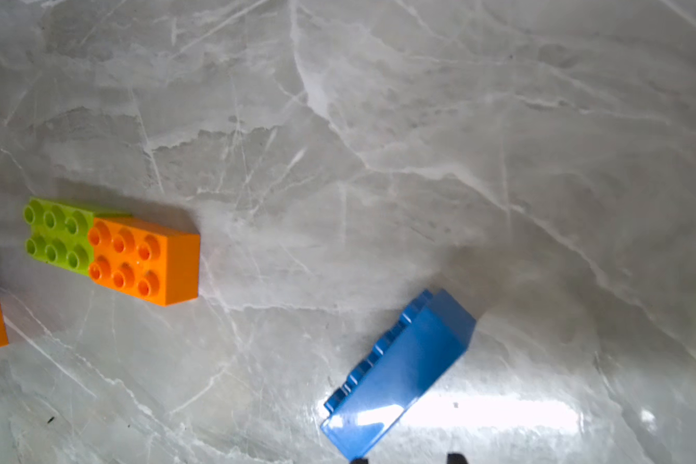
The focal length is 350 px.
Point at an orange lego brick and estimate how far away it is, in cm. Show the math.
Position in the image: (144, 261)
Opposite edges: (93, 247), (198, 274)
Size in pixels = sqrt((198 - 93)**2 + (274 - 247)**2) = 108 px
Real size ~ 5.2 cm
Depth = focal length * real size / size in pixels = 350 * 5.2 / 108 = 16.9 cm
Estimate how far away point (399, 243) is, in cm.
14.8
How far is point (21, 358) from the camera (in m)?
0.242
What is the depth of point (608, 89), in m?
0.118
